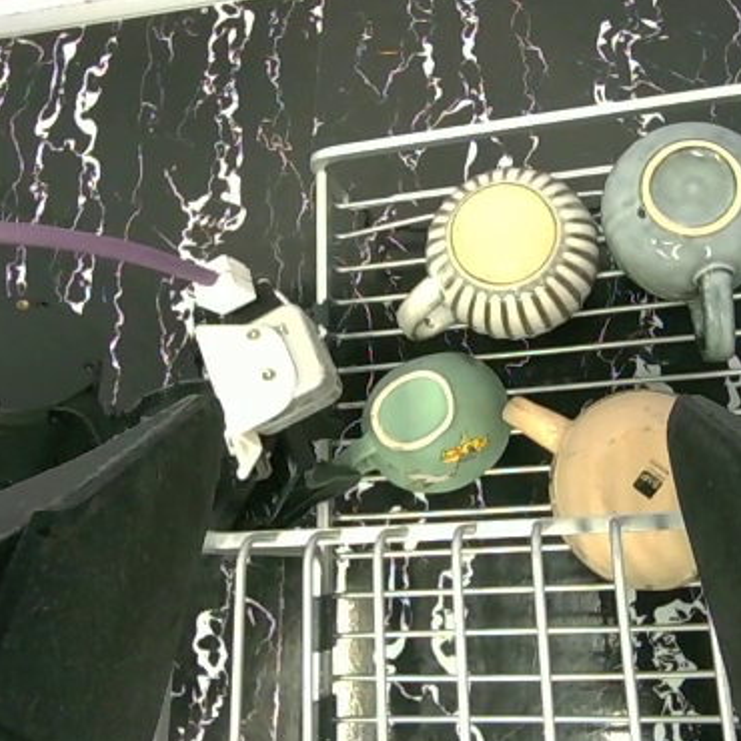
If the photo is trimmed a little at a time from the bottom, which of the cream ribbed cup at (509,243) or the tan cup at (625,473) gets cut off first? the tan cup
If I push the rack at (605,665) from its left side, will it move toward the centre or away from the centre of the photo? away from the centre
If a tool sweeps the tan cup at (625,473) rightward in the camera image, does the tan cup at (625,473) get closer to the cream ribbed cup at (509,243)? no
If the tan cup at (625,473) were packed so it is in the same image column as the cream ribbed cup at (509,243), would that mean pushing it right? no
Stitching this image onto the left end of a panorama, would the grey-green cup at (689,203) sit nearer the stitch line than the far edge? yes
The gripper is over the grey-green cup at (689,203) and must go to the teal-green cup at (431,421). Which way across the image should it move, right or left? left
